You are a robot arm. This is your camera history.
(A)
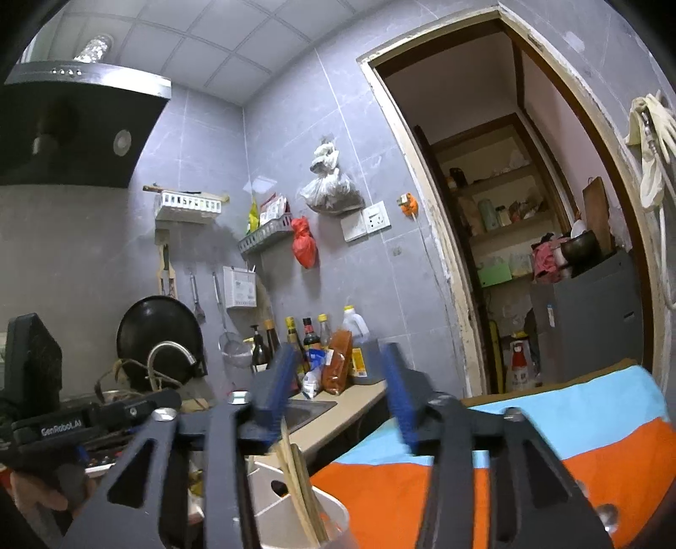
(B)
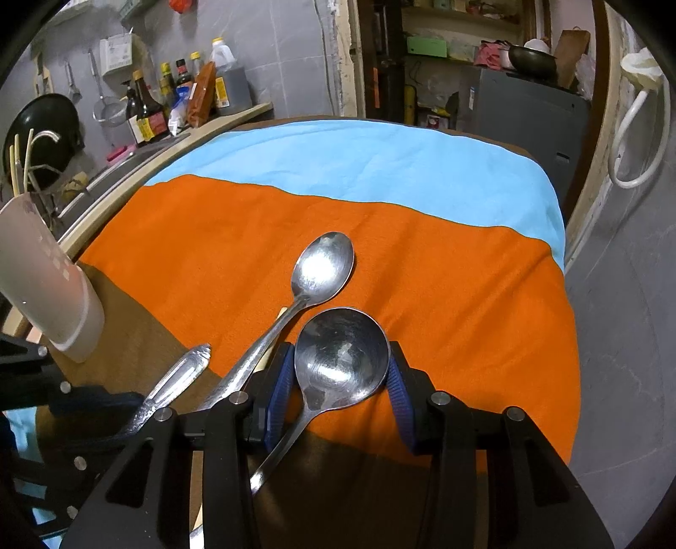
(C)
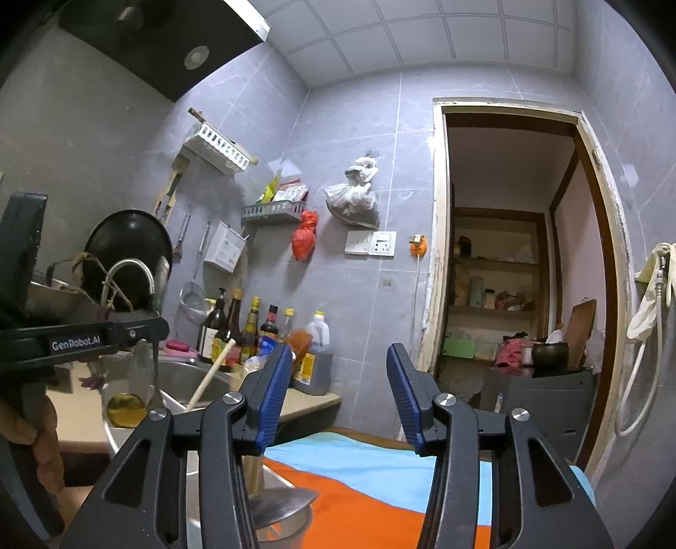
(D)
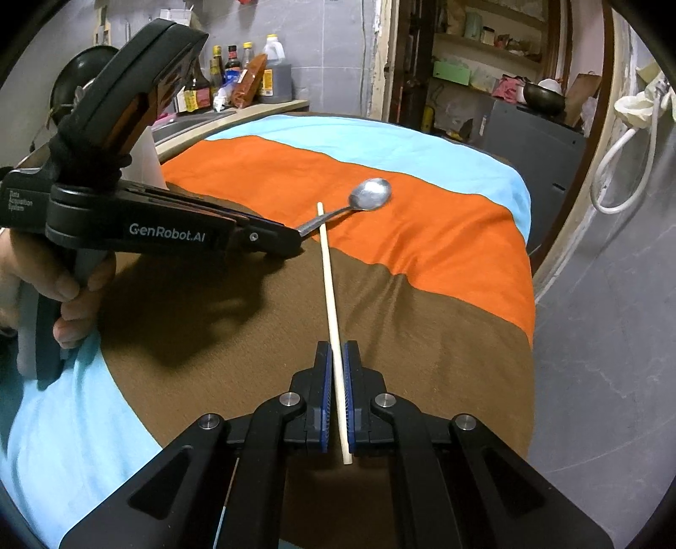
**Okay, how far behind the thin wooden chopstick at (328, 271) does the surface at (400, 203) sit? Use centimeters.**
7.1 centimetres.

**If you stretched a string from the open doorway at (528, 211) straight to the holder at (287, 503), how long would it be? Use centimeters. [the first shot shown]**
215.0 centimetres.

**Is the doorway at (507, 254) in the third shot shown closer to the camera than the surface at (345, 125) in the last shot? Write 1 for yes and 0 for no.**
0

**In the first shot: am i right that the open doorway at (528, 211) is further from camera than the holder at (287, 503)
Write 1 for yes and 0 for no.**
1

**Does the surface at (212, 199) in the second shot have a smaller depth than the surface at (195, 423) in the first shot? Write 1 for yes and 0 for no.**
0

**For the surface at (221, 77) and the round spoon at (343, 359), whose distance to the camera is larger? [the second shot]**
The surface at (221, 77).

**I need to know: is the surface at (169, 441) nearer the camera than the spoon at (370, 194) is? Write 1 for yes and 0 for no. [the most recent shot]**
1

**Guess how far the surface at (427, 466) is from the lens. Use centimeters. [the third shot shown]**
29.7 centimetres.

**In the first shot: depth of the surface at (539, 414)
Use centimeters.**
24.8 centimetres.

